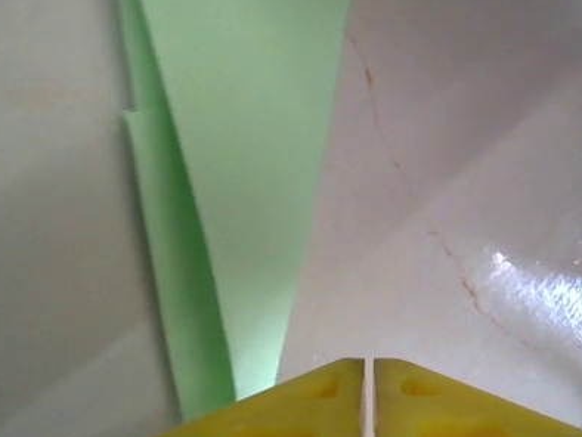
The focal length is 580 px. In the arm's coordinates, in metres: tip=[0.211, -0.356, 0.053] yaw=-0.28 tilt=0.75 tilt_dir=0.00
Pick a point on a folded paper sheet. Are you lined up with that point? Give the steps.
Folded paper sheet: at (241, 40)
Going straight down, the gripper lands at: (251, 308)
Gap right in the image ≈ 0.001 m
Gap up in the image ≈ 0.054 m
Image right, in the arm's axes = (cos(yaw), sin(yaw)) = (cos(-0.28), sin(-0.28)) = (0.961, -0.276)
Image up, in the arm's axes = (-sin(yaw), cos(yaw)) = (0.276, 0.961)
Move = gap right × image right + gap up × image up = 0.001 × (0.961, -0.276) + 0.054 × (0.276, 0.961) = (0.016, 0.052) m
Goal = tip + move = (0.211, -0.356) + (0.016, 0.052) = (0.227, -0.304) m
Length of the move = √(0.016² + 0.052²) = 0.054 m
Lined up (within 0.02 m)? 0.054 ≥ 0.02, so no
